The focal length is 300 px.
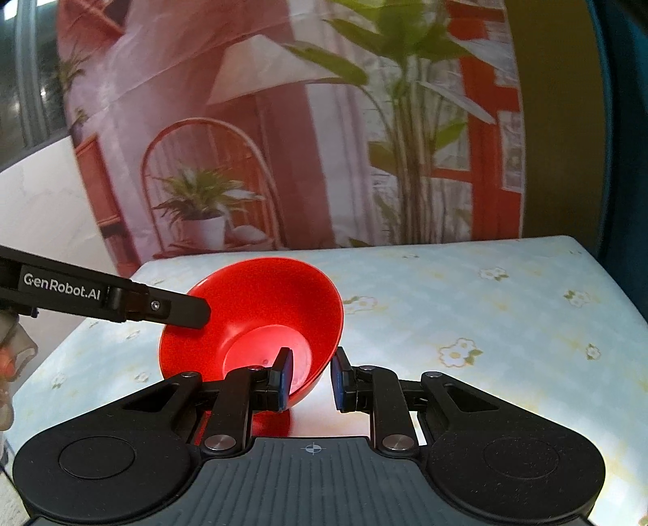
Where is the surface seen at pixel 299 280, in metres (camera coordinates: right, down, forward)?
(-0.006, -0.001, 0.181)

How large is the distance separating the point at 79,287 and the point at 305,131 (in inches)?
19.41

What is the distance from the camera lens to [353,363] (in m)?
0.301

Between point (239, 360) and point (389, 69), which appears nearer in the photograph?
point (239, 360)

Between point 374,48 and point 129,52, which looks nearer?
point 374,48

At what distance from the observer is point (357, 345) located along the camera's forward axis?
323 millimetres

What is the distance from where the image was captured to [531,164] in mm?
409

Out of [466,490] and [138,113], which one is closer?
[466,490]

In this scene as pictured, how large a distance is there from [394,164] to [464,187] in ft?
0.445

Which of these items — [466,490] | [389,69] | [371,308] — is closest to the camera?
[466,490]

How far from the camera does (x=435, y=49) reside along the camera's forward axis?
1.186 feet

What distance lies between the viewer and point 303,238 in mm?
664

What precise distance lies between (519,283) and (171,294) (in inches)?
16.10

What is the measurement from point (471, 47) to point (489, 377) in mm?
504

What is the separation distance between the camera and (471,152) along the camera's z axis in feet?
1.451

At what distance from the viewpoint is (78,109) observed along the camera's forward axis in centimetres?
63.1

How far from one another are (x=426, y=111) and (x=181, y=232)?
660 millimetres

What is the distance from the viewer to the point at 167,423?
0.059 m

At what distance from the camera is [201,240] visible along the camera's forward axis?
74.8 cm

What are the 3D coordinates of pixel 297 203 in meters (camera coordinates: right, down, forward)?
(-0.028, -0.166, 0.621)

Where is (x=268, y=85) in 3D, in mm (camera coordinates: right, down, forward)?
(-80, -380, 489)

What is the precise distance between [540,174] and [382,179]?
0.316 metres

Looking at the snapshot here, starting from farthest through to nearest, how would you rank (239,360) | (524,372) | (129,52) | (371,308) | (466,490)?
(129,52)
(371,308)
(524,372)
(239,360)
(466,490)
